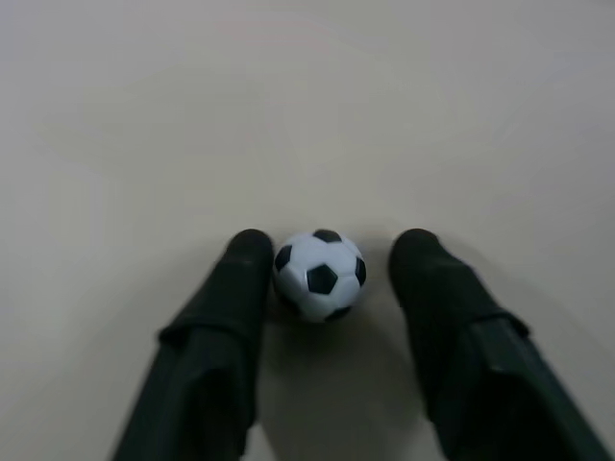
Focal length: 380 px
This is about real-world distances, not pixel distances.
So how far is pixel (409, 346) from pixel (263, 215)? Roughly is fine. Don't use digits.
Fifty millimetres.
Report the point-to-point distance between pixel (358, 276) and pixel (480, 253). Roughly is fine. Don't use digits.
Thirty-four millimetres.
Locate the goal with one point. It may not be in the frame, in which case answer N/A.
N/A
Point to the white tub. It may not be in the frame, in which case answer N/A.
N/A
